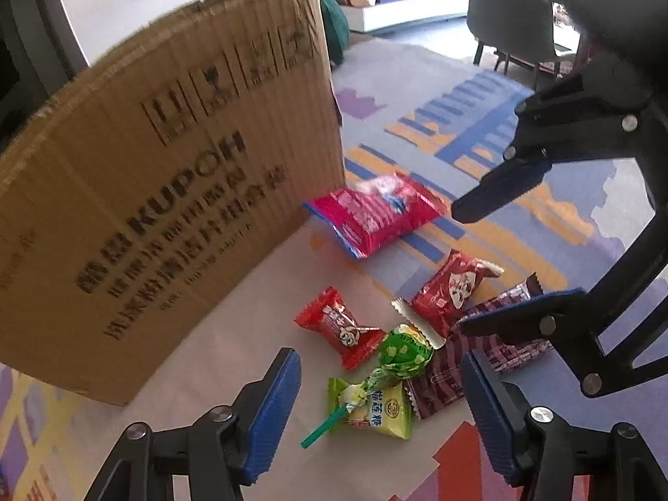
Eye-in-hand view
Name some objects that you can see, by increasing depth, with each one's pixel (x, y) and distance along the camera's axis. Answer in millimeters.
1. green lollipop: [404, 352], 135 mm
2. yellow-green candy packet: [388, 410], 138 mm
3. dark red snack packet: [440, 386], 147 mm
4. dark red snack packet: [440, 301], 150 mm
5. dark red snack packet: [327, 315], 158 mm
6. dark red snack packet: [366, 216], 173 mm

